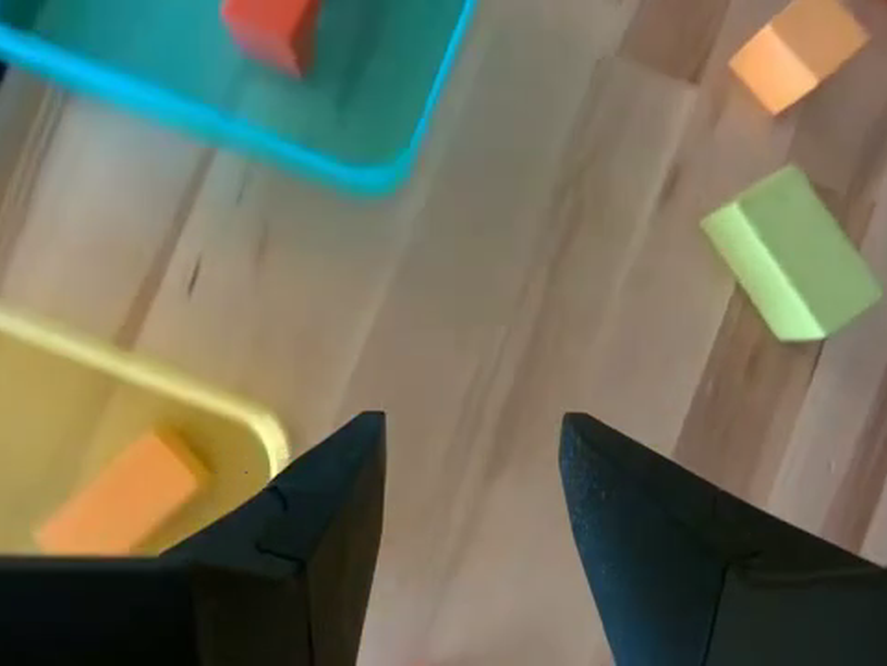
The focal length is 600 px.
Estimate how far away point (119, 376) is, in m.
0.243
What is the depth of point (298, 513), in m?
0.068
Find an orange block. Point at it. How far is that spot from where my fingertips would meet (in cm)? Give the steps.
Where the fingertips would meet: at (484, 443), depth ≈ 11.0 cm
Orange block: at (121, 498), depth ≈ 22.5 cm
Forward = object depth - fingertip depth = 22.5 - 11.0 = 11.5 cm
Right of the fingertips ≈ -12.7 cm
Down from the fingertips ≈ 4.2 cm
Total distance = √(forward² + right² + down²) = √(11.5² + (-12.7)² + 4.2²) = 17.6 cm
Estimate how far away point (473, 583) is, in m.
0.242
